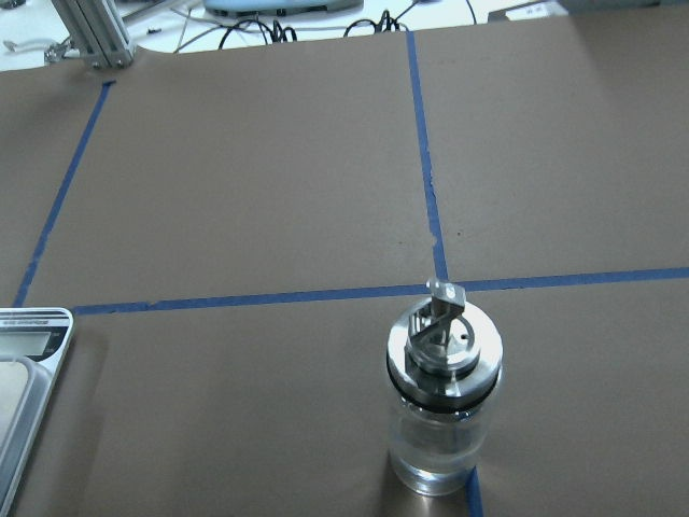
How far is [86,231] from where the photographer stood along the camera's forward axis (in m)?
0.510

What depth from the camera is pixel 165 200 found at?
52.4 centimetres

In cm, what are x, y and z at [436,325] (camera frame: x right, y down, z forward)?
(3.8, 2.9, 20.6)

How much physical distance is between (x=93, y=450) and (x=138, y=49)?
530mm

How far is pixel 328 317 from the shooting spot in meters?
0.426

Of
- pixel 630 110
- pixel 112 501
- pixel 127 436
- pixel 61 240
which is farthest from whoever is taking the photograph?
pixel 630 110

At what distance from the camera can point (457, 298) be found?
19.4 cm

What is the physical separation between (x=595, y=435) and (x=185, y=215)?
1.351 ft

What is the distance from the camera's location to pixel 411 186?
0.504 meters

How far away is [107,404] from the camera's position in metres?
0.399

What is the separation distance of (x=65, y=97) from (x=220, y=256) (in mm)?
366

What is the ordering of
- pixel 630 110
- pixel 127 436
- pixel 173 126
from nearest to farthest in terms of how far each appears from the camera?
pixel 127 436, pixel 630 110, pixel 173 126

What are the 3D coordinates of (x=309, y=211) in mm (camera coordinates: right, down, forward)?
(-36, -45, 497)

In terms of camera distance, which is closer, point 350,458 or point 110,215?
point 350,458

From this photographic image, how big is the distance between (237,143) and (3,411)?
0.340 meters

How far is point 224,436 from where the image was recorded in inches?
14.77

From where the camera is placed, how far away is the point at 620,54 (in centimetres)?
59.6

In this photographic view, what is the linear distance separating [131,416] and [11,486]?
0.089m

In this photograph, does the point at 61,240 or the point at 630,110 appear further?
the point at 630,110

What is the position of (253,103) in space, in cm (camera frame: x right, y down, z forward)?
(-11.2, -18.5, 60.4)

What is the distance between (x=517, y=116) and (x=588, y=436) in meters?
0.345

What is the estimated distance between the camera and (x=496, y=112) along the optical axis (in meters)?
0.556
